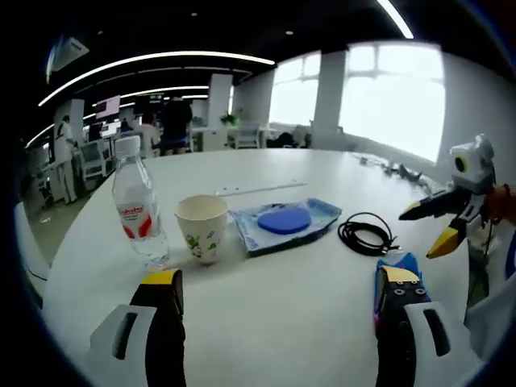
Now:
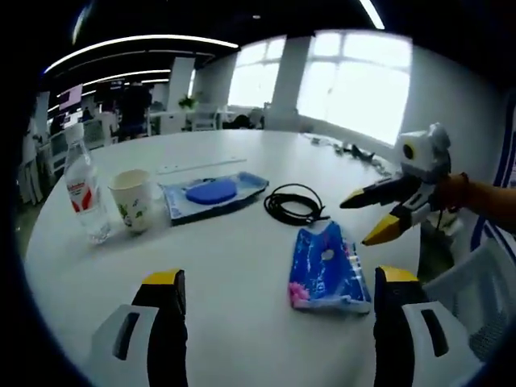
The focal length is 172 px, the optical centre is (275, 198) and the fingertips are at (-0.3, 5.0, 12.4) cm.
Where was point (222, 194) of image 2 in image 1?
[297, 223]
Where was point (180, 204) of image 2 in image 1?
[253, 233]
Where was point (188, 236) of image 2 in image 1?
[266, 270]
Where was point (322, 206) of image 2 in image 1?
[392, 237]
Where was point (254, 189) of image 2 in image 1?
[328, 219]
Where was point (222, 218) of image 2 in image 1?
[300, 250]
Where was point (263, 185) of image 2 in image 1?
[336, 214]
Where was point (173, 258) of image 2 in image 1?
[252, 294]
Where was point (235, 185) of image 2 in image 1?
[308, 213]
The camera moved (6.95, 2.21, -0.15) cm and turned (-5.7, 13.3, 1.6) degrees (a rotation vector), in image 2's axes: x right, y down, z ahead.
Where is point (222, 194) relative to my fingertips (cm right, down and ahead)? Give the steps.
Same point in image 1: (297, 223)
Lens distortion: too large to triangulate
Depth ≈ 31.6 cm
Right of the camera ≈ -10.1 cm
Down from the camera ≈ -0.7 cm
From the fingertips = (right, down, depth) − fingertips = (-10.1, -0.7, 31.6) − (-0.3, 5.0, 12.4) = (-9.8, -5.7, 19.2) cm
Between the fingers? no
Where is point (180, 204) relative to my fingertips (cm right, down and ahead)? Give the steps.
Same point in image 1: (253, 233)
Lens distortion: too large to triangulate
Depth ≈ 27.4 cm
Right of the camera ≈ -17.1 cm
Down from the camera ≈ 1.1 cm
From the fingertips = (right, down, depth) − fingertips = (-17.1, 1.1, 27.4) − (-0.3, 5.0, 12.4) = (-16.8, -3.9, 15.0) cm
Between the fingers? no
